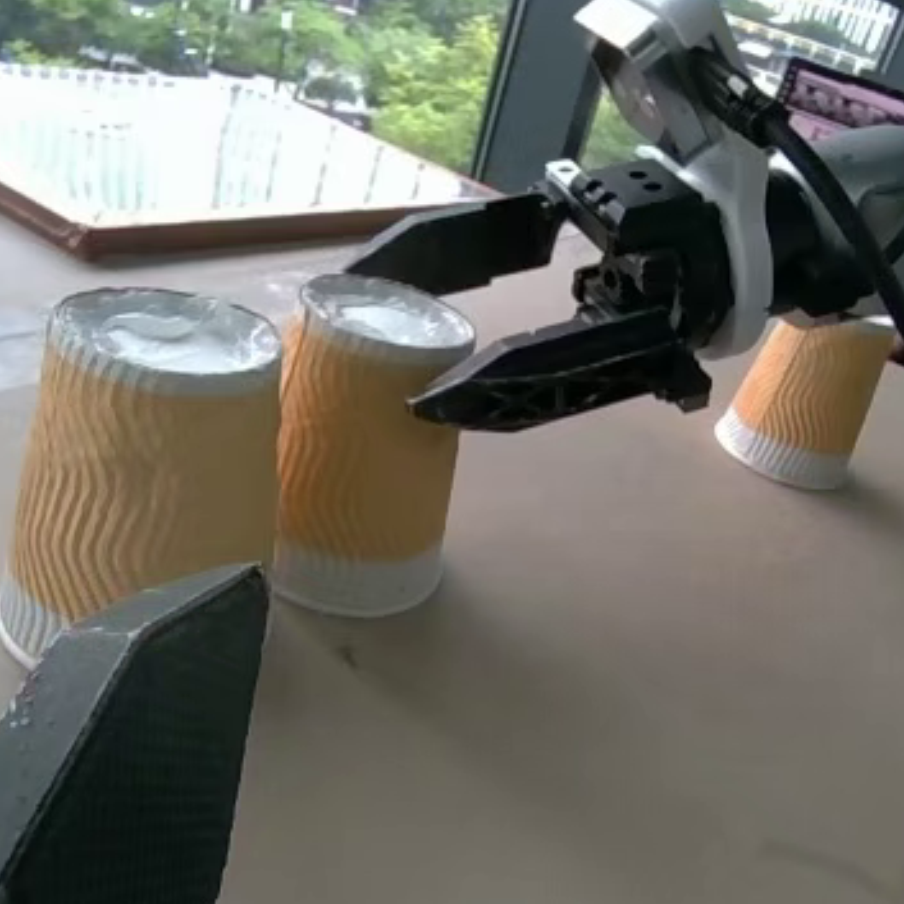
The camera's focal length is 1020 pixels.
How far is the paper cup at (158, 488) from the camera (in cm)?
23.9
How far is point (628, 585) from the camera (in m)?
0.37
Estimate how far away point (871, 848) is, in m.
0.28
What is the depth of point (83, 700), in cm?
6.8
